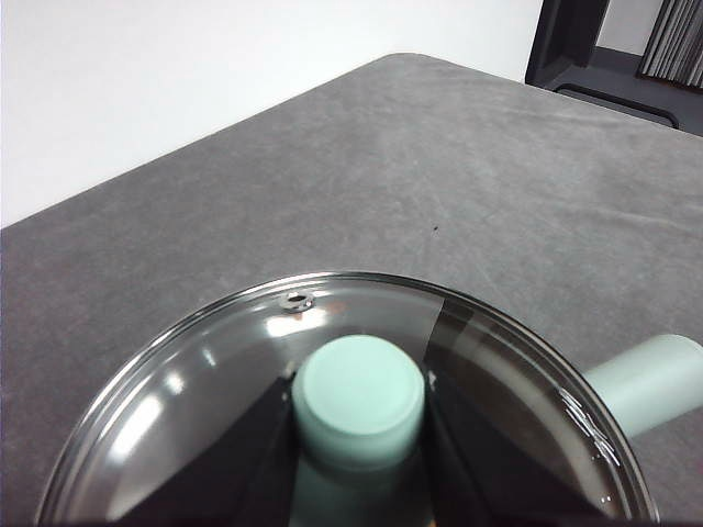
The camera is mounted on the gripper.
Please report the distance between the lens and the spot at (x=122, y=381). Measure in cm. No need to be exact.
16 centimetres.
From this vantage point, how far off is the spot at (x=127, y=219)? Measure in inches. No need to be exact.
18 inches.
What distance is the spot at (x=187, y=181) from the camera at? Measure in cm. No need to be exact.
50 centimetres.
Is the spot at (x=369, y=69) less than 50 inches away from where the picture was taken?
Yes.
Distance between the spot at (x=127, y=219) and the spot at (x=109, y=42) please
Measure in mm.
157 millimetres.
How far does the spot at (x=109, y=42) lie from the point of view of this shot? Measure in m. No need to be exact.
0.44 metres.
